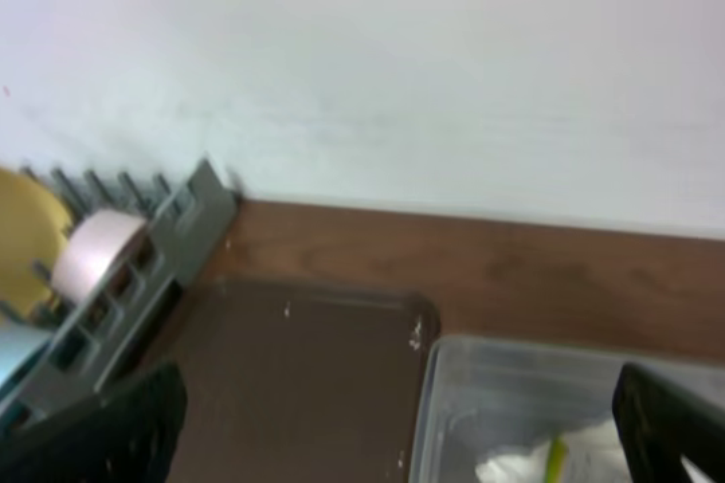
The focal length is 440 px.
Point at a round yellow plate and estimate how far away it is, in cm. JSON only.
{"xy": [19, 219], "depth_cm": 47.2}
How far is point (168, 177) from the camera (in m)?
0.666
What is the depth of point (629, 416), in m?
0.089
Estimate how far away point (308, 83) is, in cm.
50.6
